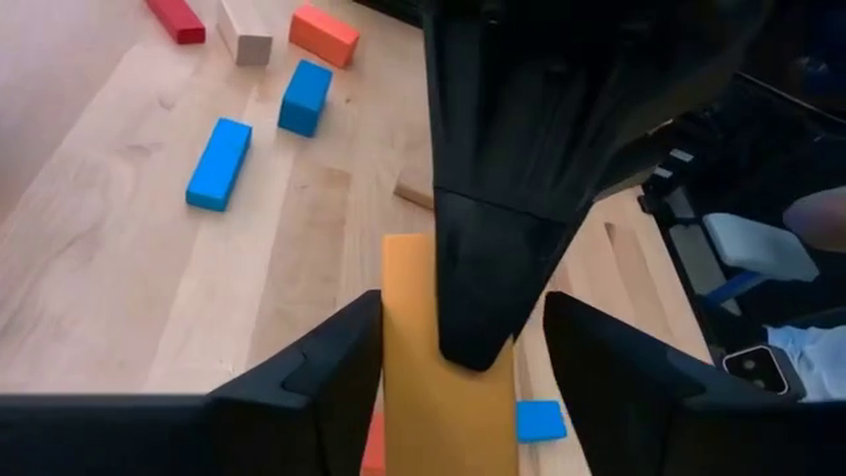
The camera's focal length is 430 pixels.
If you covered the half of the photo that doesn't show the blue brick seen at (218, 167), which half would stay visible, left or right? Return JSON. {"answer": "left"}
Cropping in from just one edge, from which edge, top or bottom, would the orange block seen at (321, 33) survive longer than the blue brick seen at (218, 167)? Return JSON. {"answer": "bottom"}
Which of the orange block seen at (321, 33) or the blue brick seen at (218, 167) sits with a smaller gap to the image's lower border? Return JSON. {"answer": "the blue brick"}
